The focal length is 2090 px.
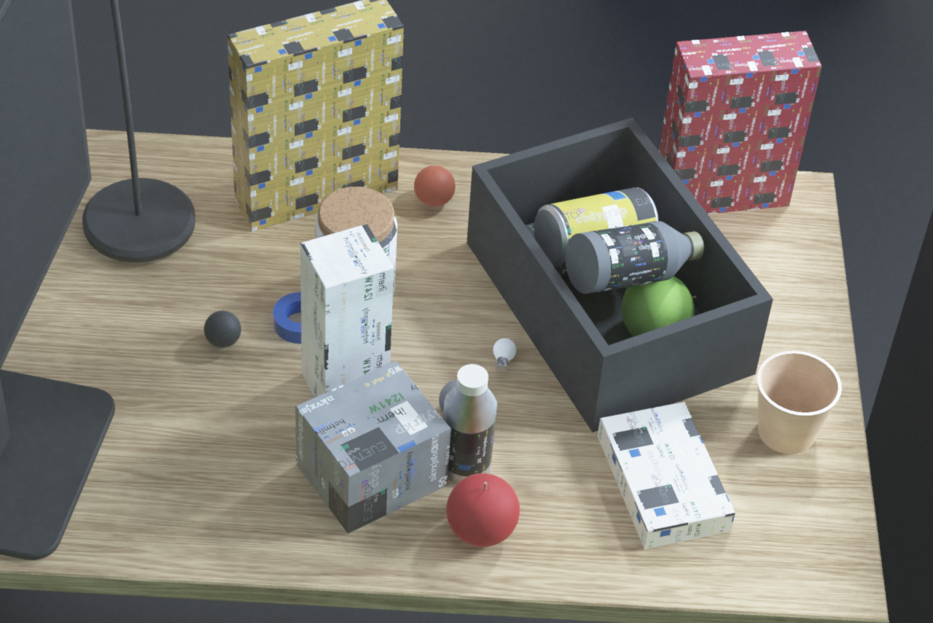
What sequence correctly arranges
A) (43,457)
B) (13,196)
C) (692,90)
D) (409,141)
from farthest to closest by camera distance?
(409,141) > (692,90) > (43,457) > (13,196)

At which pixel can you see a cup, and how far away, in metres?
(794, 400), 2.201 metres

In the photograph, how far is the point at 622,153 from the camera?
235.3 centimetres

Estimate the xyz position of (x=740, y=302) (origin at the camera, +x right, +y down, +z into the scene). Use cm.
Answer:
(28.3, -0.9, 215.3)

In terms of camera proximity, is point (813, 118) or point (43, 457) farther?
point (813, 118)

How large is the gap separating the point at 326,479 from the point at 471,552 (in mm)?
161

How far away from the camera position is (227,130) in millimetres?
3591

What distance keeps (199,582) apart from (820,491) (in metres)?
0.638

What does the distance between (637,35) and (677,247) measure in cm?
169.5

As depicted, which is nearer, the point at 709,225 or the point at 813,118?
the point at 709,225

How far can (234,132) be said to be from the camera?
2297mm

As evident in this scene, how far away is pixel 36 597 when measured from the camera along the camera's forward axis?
2.930 m

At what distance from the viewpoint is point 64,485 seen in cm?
208.8

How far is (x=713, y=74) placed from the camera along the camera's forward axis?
2.247m

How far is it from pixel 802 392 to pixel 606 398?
213 millimetres

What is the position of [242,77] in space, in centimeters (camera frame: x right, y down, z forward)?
(-23.6, -24.6, 219.9)

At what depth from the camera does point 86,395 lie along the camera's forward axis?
216.8 cm

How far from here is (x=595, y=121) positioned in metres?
3.655
